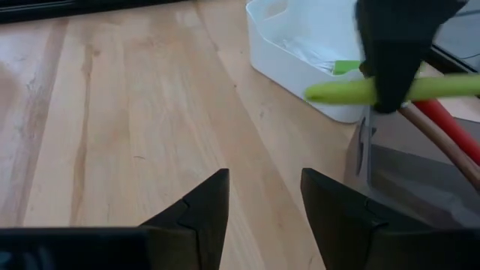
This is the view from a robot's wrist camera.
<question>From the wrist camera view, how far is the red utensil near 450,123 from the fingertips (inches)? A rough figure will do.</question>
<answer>7 inches</answer>
